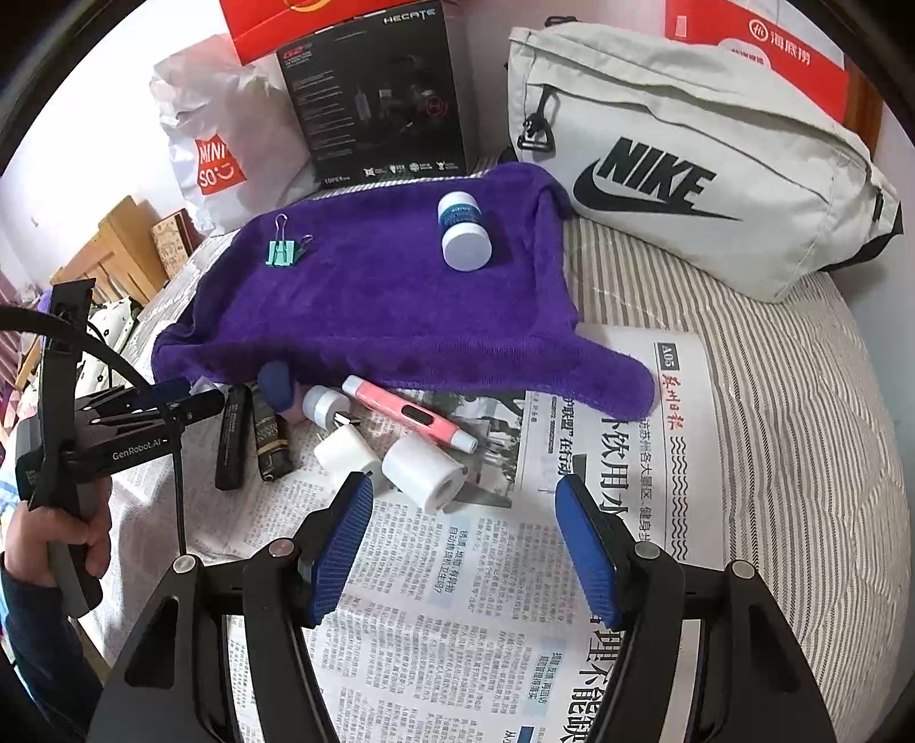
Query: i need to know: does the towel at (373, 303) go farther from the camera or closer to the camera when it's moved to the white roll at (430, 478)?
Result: closer
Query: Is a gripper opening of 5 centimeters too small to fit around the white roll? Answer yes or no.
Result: no
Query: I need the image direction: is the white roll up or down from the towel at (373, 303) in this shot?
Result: down
